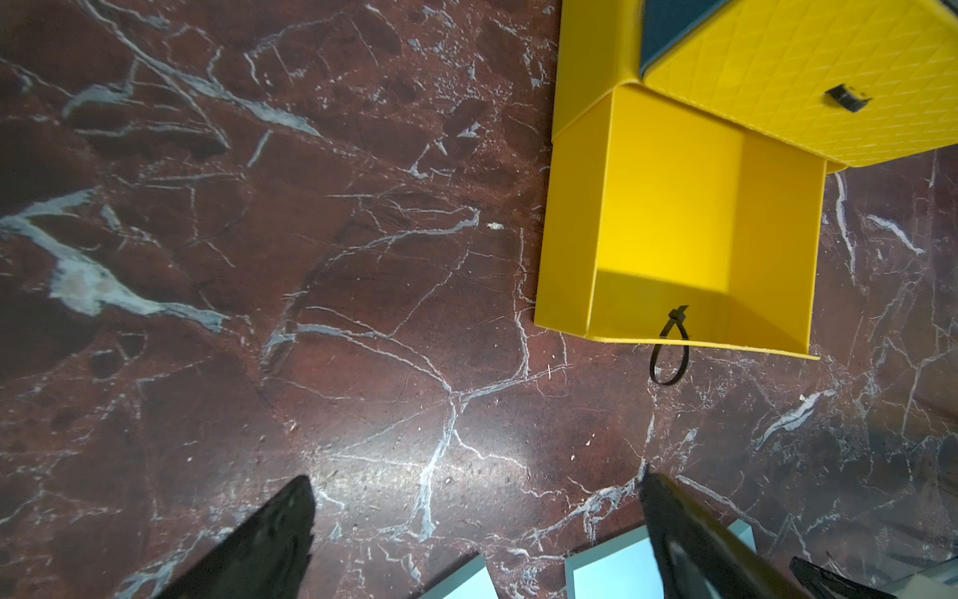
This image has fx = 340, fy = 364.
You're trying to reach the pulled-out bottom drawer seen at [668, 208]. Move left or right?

Right.

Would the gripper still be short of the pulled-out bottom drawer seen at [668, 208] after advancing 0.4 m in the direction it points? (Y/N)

N.

